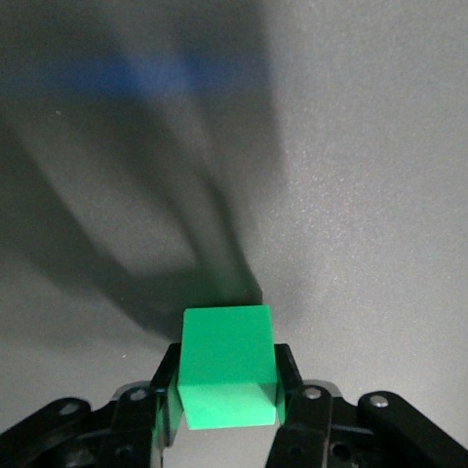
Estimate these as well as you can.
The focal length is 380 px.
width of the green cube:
3.4 cm
